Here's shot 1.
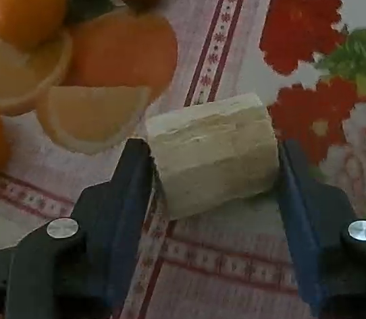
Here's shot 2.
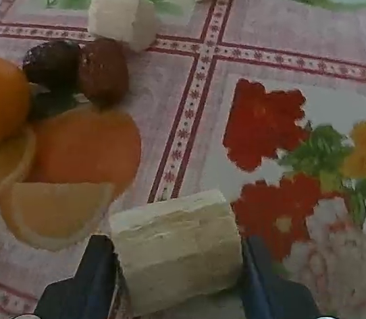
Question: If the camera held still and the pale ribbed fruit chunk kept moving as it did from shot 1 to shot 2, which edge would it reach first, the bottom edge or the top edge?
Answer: The bottom edge

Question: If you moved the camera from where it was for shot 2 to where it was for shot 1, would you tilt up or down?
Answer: Down

